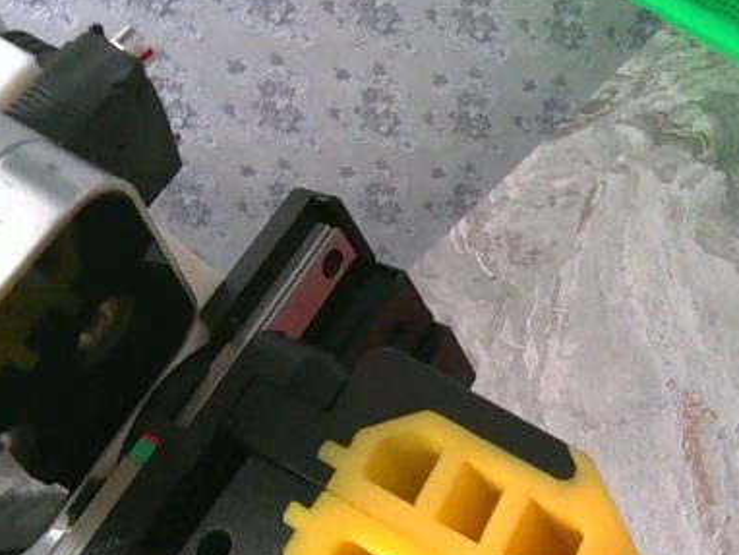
Query: How far apart are the spot at pixel (709, 126) and the spot at pixel (289, 490) in real space, point to point (centimeters)? A rough figure will do. Digits only.
Result: 49
Query: i need the depth for the spot at pixel (229, 345)
Use centimeters. A rough figure will do. Digits only.
Result: 14
Query: Give me the depth of the spot at pixel (120, 497). Use centimeters. A rough figure will do. Digits only.
Result: 13
Query: What distance separates the spot at pixel (709, 126) from the camera (centimeters)? A rough figure will do. Digits only.
Result: 52
